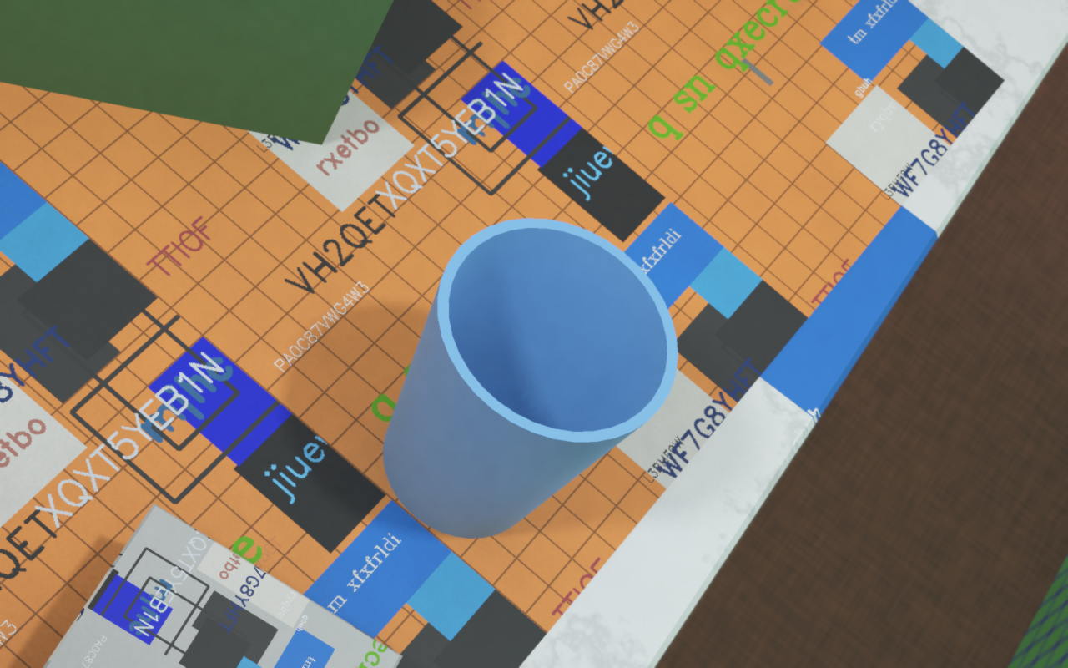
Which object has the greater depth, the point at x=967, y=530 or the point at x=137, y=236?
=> The point at x=967, y=530
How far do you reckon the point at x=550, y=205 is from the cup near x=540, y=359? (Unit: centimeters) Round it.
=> 8 cm
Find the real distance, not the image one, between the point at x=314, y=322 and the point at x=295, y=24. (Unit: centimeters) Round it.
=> 9 cm
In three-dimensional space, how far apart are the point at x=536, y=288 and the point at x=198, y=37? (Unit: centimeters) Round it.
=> 12 cm
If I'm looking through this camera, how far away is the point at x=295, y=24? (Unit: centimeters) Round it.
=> 66 cm
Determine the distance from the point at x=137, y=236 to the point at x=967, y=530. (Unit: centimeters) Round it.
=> 130 cm
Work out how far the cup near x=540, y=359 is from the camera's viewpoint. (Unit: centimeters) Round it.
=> 66 cm
